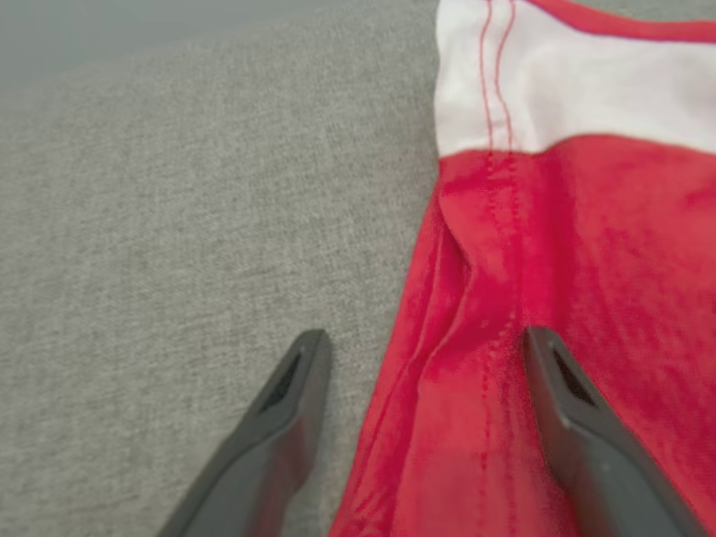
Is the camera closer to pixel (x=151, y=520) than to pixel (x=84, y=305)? yes
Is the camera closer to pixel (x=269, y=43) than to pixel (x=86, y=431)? no
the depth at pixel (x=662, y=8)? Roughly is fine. 134 mm
